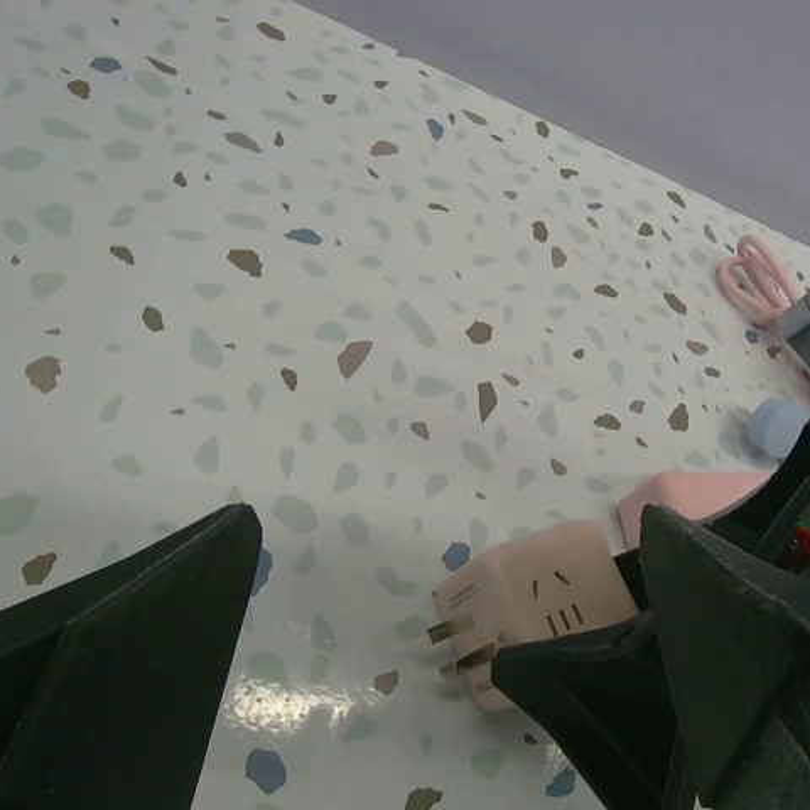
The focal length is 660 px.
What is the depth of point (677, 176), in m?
0.589
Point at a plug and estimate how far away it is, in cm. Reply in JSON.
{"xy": [549, 583], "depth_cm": 25.0}
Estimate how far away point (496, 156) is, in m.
0.472
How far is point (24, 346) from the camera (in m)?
0.266
